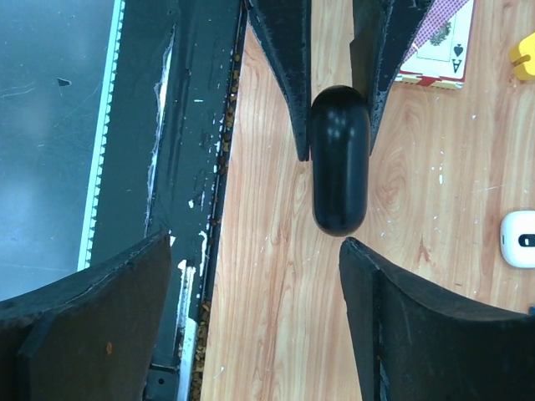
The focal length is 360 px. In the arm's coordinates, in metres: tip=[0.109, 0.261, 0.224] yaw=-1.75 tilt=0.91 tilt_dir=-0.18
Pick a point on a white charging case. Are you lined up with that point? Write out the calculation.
White charging case: pixel (529, 238)
Going straight down, the gripper lands at: (264, 224)
Offset right in the image ~ 0.244 m
Offset up in the image ~ -0.013 m
Image right, in the arm's axes = (cos(yaw), sin(yaw)) = (cos(-1.75), sin(-1.75)) = (-0.178, -0.984)
Image up, in the arm's axes = (-sin(yaw), cos(yaw)) = (0.984, -0.178)
Move = offset right * image right + offset up * image up = 0.244 * (-0.178, -0.984) + (-0.013) * (0.984, -0.178) = (-0.056, -0.238) m
Target = tip + move = (0.109, 0.261) + (-0.056, -0.238) = (0.053, 0.023) m
Distance to move = sqrt((-0.056)**2 + (-0.238)**2) = 0.244 m
Lined up (within 0.02 m)? 0.244 >= 0.02, so no
